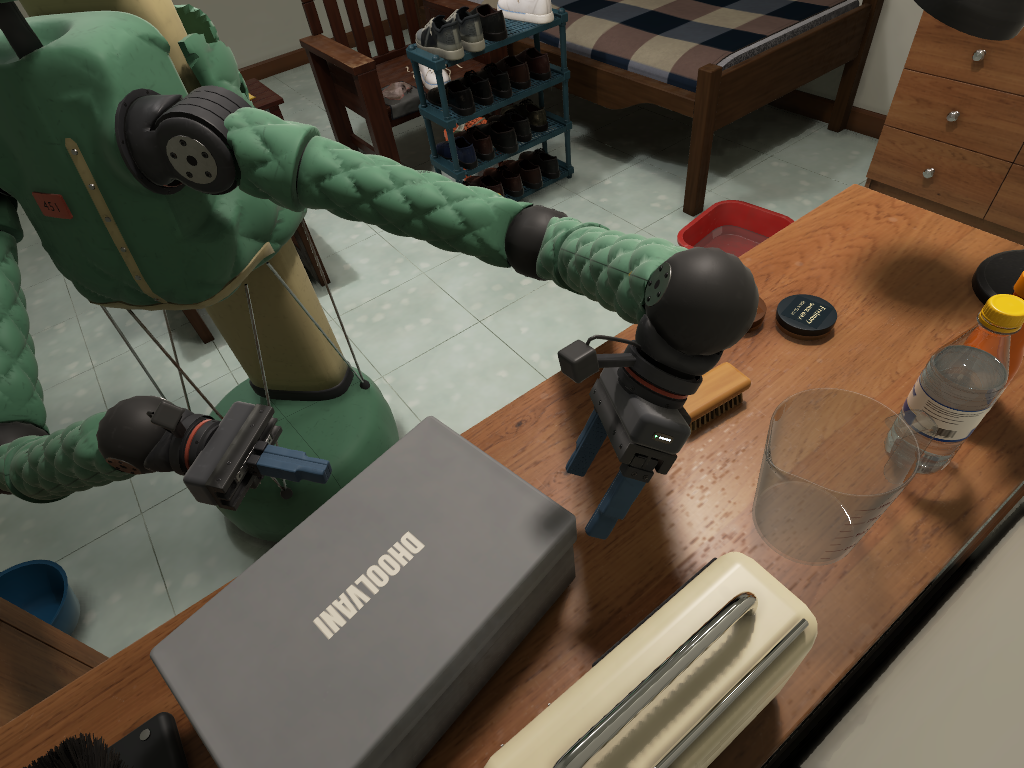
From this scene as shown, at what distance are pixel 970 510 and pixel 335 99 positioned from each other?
10.132ft

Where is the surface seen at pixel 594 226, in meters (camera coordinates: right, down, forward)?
(0.111, -0.211, 0.798)

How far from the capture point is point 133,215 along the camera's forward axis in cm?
98.4

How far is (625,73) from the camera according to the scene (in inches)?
92.74

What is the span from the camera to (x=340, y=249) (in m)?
2.553

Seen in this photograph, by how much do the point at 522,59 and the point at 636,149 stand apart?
738mm

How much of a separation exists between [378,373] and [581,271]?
1.424 m

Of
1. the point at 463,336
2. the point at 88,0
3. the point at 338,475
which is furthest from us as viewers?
the point at 463,336

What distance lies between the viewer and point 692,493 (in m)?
0.667

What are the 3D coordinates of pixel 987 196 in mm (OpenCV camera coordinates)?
(1630, -643, 2042)

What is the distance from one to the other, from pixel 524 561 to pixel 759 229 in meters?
2.028

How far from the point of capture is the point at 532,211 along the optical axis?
91.0 centimetres

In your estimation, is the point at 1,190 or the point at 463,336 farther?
the point at 463,336

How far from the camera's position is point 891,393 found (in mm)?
729

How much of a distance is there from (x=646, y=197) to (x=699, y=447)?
2.078 meters

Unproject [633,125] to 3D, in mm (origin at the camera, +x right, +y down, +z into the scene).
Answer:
(617, -1312, 3024)

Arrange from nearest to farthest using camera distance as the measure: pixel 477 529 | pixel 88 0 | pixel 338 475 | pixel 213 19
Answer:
pixel 477 529, pixel 88 0, pixel 338 475, pixel 213 19

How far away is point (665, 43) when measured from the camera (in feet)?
7.591

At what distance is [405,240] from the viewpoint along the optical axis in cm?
254.3

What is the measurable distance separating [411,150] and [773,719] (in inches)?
122.14

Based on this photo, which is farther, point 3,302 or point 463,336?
point 463,336

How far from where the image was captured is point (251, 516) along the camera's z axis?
1.503 metres

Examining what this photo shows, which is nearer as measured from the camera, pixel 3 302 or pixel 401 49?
pixel 3 302
